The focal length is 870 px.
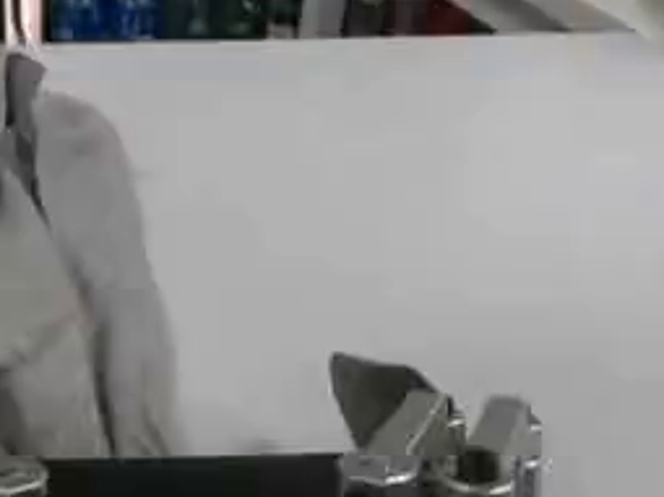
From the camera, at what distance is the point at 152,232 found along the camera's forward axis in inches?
11.99

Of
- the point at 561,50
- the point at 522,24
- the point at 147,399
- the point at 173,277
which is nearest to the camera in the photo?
the point at 147,399

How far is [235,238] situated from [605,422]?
0.426 feet

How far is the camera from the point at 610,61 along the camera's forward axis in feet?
1.728

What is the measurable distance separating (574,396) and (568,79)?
258 mm

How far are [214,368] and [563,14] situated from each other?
47.9cm

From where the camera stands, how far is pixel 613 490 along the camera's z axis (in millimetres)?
251

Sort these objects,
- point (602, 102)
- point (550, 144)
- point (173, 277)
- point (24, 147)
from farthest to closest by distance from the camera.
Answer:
point (602, 102) → point (550, 144) → point (24, 147) → point (173, 277)

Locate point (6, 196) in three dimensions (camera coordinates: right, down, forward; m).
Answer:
(-0.120, -0.019, 0.302)

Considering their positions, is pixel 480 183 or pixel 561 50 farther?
pixel 561 50

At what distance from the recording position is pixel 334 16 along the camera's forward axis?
1.104 m

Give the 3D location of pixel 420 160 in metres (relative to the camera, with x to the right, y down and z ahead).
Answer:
(0.036, -0.039, 0.387)

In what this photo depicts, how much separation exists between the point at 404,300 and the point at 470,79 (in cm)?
20.5

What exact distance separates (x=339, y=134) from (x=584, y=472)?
0.188m

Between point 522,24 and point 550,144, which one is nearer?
point 550,144

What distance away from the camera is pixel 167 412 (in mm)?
237

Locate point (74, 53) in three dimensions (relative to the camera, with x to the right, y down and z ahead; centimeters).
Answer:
(-13.0, -9.9, 41.8)

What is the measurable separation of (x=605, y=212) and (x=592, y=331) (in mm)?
85

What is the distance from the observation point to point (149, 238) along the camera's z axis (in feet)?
0.988

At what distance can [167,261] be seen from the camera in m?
0.294

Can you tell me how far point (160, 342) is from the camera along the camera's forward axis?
10.20 inches

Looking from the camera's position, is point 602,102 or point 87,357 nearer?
point 87,357

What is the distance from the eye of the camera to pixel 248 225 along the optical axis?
0.322 meters
